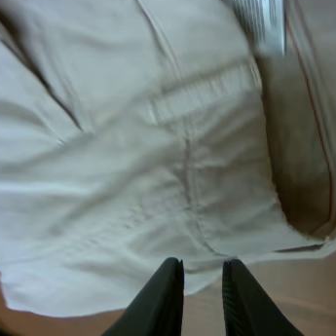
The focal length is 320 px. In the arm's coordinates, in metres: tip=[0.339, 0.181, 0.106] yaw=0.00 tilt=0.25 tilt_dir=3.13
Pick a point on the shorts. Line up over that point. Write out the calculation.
Shorts: at (136, 152)
Going straight down, the gripper lands at: (248, 142)
Gap right in the picture ≈ -0.076 m
Gap up in the picture ≈ -0.015 m
Picture right, in the arm's axes = (cos(yaw), sin(yaw)) = (cos(0.00), sin(0.00)) = (1.000, 0.000)
Picture up, in the arm's axes = (-sin(yaw), cos(yaw)) = (0.000, 1.000)
Move = gap right × picture right + gap up × picture up = -0.076 × (1.000, 0.000) + (-0.015) × (0.000, 1.000) = (-0.076, -0.015) m
Goal = tip + move = (0.339, 0.181) + (-0.076, -0.015) = (0.263, 0.166) m
Length of the move = √((-0.076)² + (-0.015)²) = 0.077 m
Already lined up (within 0.02 m)? 0.077 ≥ 0.02, so no
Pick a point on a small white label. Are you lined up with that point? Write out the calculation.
Small white label: at (258, 14)
Going straight down, the gripper lands at: (248, 142)
Gap right in the picture ≈ 0.001 m
Gap up in the picture ≈ 0.072 m
Picture right, in the arm's axes = (cos(yaw), sin(yaw)) = (cos(0.00), sin(0.00)) = (1.000, 0.000)
Picture up, in the arm's axes = (-sin(yaw), cos(yaw)) = (0.000, 1.000)
Move = gap right × picture right + gap up × picture up = 0.001 × (1.000, 0.000) + 0.072 × (0.000, 1.000) = (0.001, 0.072) m
Goal = tip + move = (0.339, 0.181) + (0.001, 0.072) = (0.340, 0.253) m
Length of the move = √(0.001² + 0.072²) = 0.072 m
Lined up (within 0.02 m)? 0.072 ≥ 0.02, so no
